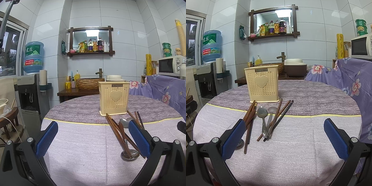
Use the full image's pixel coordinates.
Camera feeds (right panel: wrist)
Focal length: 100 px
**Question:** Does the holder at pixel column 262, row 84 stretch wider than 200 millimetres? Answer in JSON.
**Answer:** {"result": false}

